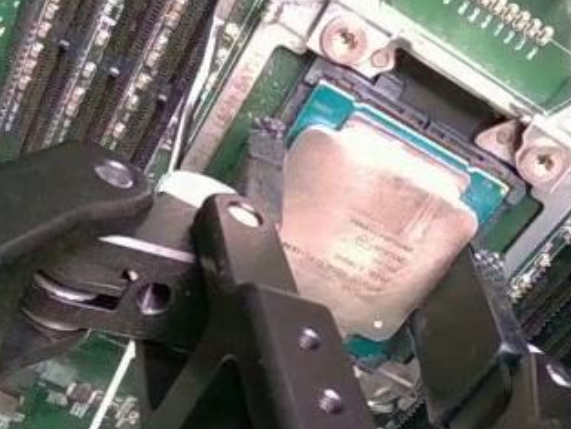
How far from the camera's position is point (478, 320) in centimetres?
12.8

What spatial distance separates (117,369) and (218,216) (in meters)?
0.093

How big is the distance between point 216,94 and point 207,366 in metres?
0.069

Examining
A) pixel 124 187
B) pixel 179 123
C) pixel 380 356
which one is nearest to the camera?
pixel 124 187

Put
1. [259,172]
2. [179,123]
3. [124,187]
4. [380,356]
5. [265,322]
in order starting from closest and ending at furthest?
1. [265,322]
2. [124,187]
3. [259,172]
4. [179,123]
5. [380,356]

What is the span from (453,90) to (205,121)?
0.049 m

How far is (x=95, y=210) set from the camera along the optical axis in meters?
0.096

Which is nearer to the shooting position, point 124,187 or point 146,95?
point 124,187

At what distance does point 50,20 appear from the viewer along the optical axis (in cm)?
13.8

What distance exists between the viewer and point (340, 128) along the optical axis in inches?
5.56

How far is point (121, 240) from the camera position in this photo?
0.335ft

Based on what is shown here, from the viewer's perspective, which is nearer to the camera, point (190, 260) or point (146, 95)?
point (190, 260)

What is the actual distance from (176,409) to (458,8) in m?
0.089

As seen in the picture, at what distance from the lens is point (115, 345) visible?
17.9cm

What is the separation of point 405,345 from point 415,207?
1.66 inches

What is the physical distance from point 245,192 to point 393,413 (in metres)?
0.089

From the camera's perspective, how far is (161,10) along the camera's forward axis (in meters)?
0.138

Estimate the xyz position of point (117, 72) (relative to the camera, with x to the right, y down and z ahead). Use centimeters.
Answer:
(-3.2, -2.7, 14.3)

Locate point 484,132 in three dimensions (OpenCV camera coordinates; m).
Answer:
(0.039, -0.016, 0.144)

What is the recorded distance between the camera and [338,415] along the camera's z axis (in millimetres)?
74

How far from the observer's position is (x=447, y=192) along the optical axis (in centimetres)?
14.4

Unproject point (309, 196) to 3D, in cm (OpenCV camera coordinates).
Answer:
(0.5, -0.3, 14.5)

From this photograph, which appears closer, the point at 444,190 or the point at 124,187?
the point at 124,187
